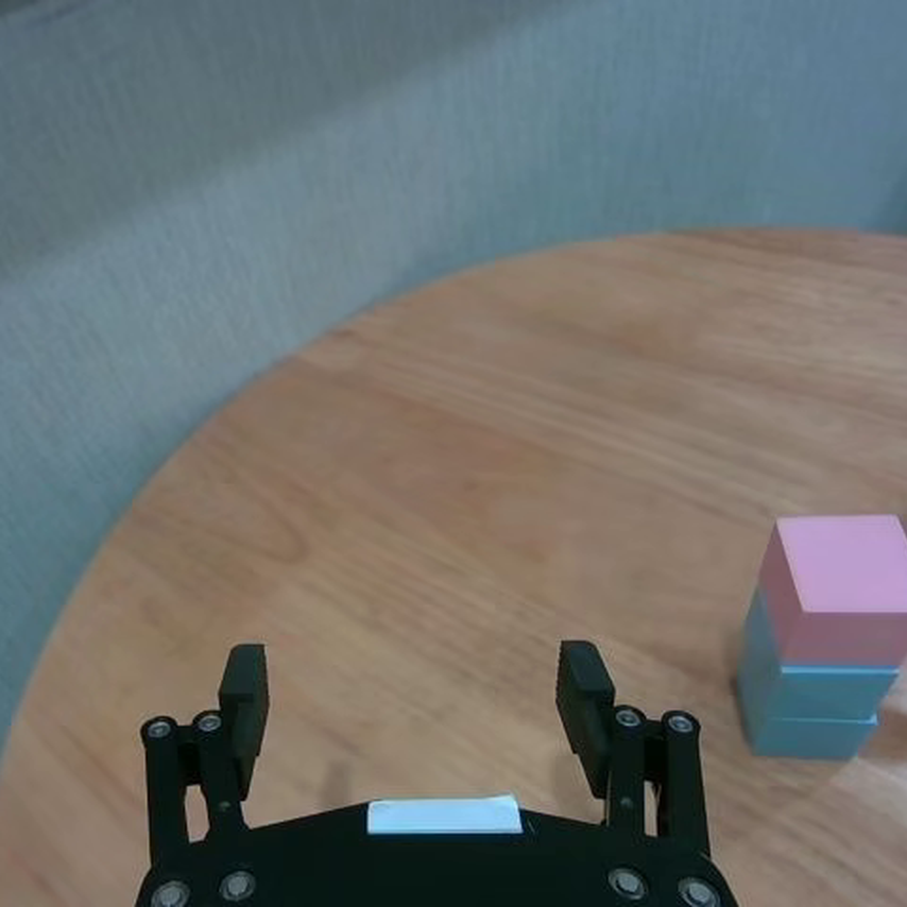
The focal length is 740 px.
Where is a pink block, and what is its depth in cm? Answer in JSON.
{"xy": [841, 581], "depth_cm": 18.7}
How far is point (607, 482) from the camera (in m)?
0.332
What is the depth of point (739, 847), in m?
0.228
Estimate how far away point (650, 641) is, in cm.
27.9
